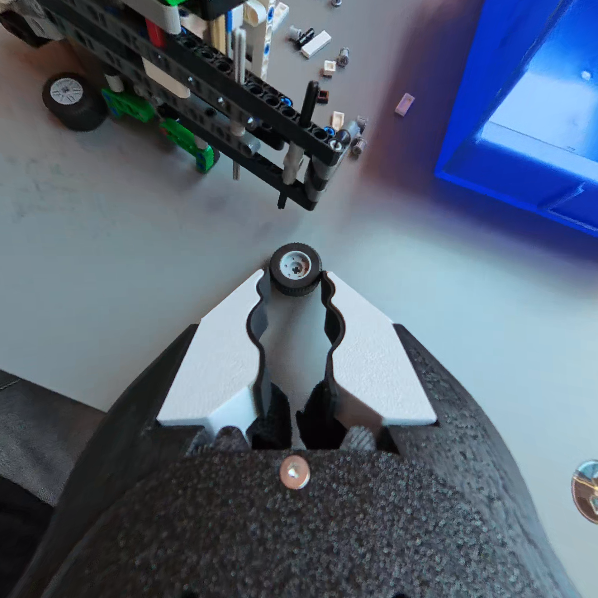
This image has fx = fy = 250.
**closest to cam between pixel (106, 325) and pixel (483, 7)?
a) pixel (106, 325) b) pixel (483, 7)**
a) pixel (106, 325)

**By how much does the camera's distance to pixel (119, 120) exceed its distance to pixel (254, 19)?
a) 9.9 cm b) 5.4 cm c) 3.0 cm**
c) 3.0 cm

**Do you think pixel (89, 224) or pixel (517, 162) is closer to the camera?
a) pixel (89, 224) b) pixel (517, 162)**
b) pixel (517, 162)

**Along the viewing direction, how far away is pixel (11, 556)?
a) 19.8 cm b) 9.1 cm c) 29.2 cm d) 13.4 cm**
a) 19.8 cm

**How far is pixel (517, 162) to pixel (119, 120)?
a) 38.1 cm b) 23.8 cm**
b) 23.8 cm

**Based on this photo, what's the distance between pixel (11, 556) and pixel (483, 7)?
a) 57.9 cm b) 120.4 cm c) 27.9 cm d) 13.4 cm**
a) 57.9 cm

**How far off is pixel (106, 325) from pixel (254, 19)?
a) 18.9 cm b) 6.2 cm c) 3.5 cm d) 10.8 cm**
a) 18.9 cm

